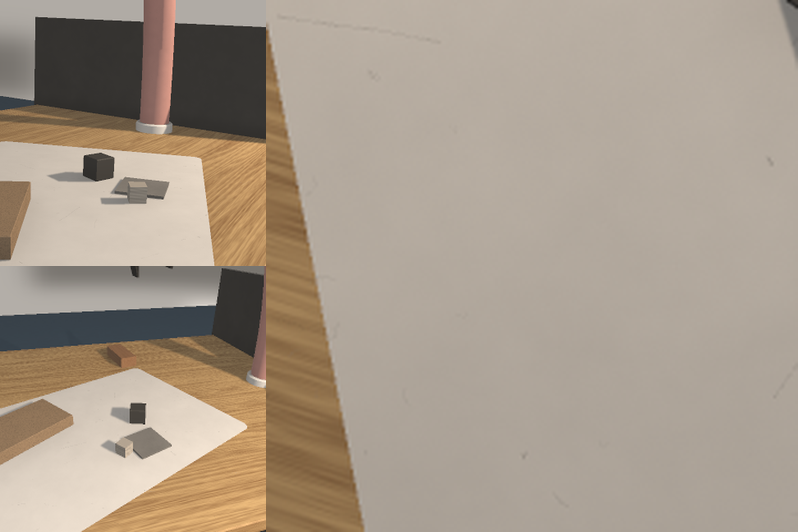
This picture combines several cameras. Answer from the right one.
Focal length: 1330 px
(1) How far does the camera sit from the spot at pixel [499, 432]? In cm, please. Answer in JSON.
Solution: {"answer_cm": 46.4}
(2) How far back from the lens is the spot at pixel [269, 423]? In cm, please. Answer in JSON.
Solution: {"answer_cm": 48.0}
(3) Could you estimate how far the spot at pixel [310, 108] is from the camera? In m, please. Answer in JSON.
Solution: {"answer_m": 0.434}
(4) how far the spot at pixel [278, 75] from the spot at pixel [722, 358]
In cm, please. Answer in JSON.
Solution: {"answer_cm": 17.3}
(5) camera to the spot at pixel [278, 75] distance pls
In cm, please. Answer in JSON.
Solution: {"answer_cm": 43.2}
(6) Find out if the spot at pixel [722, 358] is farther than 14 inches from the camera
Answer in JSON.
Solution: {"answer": true}
